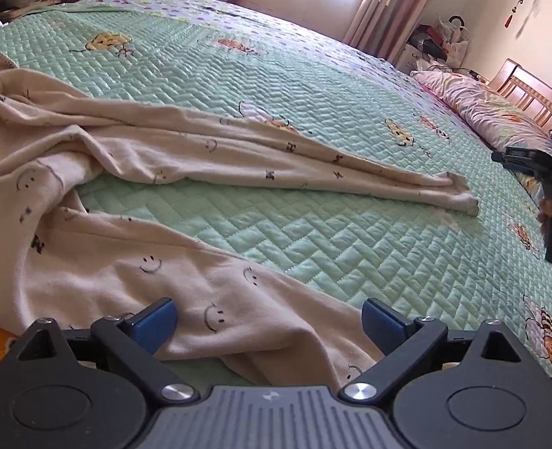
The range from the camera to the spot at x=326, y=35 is 209.2 cm.
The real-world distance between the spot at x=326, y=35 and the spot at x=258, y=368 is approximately 251.9 cm.
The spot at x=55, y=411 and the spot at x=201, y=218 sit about 18.5 cm from each other.
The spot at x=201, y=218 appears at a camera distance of 22.3 cm.
